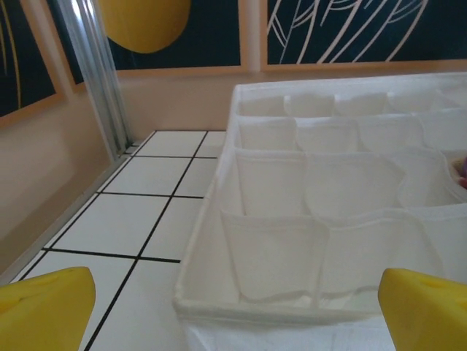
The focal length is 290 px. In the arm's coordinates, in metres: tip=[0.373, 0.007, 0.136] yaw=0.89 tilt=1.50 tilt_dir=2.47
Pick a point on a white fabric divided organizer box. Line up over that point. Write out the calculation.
White fabric divided organizer box: pixel (292, 242)
Spot straight below the gripper: below the picture
Offset right in the picture ≈ 0.034 m
Offset up in the picture ≈ 0.079 m
Picture right, in the arm's axes = (cos(yaw), sin(yaw)) = (cos(0.89), sin(0.89)) = (0.629, 0.777)
Picture up, in the arm's axes = (-sin(yaw), cos(yaw)) = (-0.777, 0.629)
Move = offset right × picture right + offset up × picture up = 0.034 × (0.629, 0.777) + 0.079 × (-0.777, 0.629) = (-0.040, 0.076) m
New position = tip + move = (0.373, 0.007) + (-0.040, 0.076) = (0.333, 0.083) m
Length of the move = √((-0.040)² + 0.076²) = 0.086 m
Lined up before the move (within 0.02 m)? 0.086 ≥ 0.02, so no
